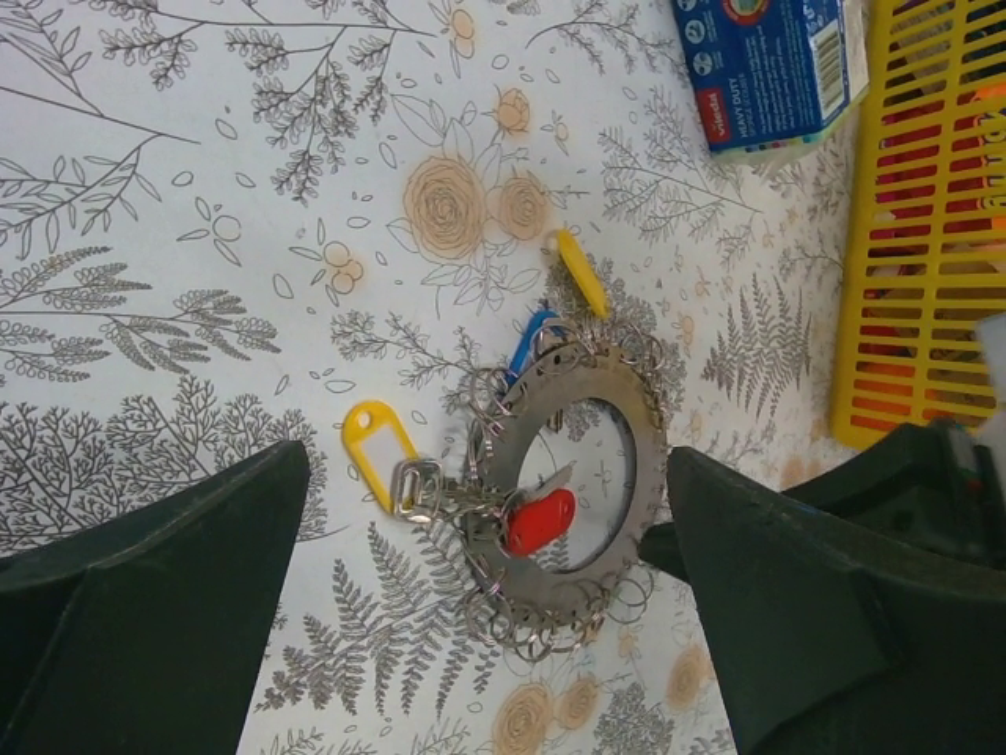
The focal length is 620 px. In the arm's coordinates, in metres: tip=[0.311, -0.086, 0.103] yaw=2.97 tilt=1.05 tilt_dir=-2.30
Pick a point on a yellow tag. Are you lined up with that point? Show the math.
Yellow tag: pixel (371, 425)
Where the gripper would land if lowered straight down: (320, 426)
Gap right in the image ≈ 0.020 m
Gap up in the image ≈ -0.001 m
Image right, in the arm's axes = (cos(yaw), sin(yaw)) = (cos(2.97), sin(2.97)) = (-0.985, 0.171)
Image up, in the arm's axes = (-sin(yaw), cos(yaw)) = (-0.171, -0.985)
Move = gap right * image right + gap up * image up = 0.020 * (-0.985, 0.171) + (-0.001) * (-0.171, -0.985) = (-0.020, 0.004) m
New position = tip + move = (0.311, -0.086) + (-0.020, 0.004) = (0.291, -0.082) m
Distance to move = sqrt((-0.020)^2 + 0.004^2) = 0.02040 m
Lined up (within 0.02 m)? 0.02040 >= 0.02, so no
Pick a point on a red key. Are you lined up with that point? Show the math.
Red key: pixel (539, 522)
Where the gripper would land if lowered straight down: (320, 426)
Gap right in the image ≈ 0.102 m
Gap up in the image ≈ -0.051 m
Image right, in the arm's axes = (cos(yaw), sin(yaw)) = (cos(2.97), sin(2.97)) = (-0.985, 0.171)
Image up, in the arm's axes = (-sin(yaw), cos(yaw)) = (-0.171, -0.985)
Move = gap right * image right + gap up * image up = 0.102 * (-0.985, 0.171) + (-0.051) * (-0.171, -0.985) = (-0.092, 0.068) m
New position = tip + move = (0.311, -0.086) + (-0.092, 0.068) = (0.219, -0.018) m
Distance to move = sqrt((-0.092)^2 + 0.068^2) = 0.114 m
Lined up (within 0.02 m)? 0.114 >= 0.02, so no
